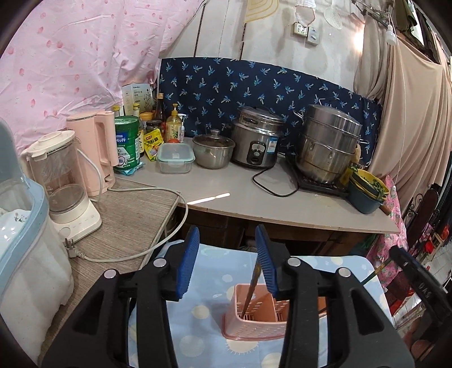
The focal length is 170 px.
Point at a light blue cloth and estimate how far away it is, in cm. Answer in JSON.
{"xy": [204, 330], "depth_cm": 24.4}
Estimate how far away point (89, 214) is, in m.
0.324
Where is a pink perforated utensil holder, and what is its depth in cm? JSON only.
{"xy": [265, 317], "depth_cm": 21.9}
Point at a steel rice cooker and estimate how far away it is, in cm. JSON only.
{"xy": [258, 133], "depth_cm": 70.5}
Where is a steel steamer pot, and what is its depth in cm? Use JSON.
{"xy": [330, 133], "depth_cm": 58.6}
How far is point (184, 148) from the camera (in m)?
0.717
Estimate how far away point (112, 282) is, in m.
0.057
